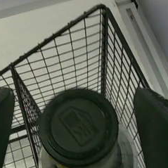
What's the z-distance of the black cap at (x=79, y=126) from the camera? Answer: About 4.2 in.
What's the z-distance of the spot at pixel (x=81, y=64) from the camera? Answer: About 17.2 in.
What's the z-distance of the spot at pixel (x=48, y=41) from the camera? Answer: About 8.4 in.
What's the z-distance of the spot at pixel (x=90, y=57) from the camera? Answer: About 17.5 in.
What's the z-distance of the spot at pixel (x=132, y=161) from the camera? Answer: About 6.7 in.
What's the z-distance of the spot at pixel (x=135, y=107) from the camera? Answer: About 5.7 in.
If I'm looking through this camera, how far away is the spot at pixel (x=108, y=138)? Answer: About 4.1 in.
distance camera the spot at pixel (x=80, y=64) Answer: About 17.2 in.
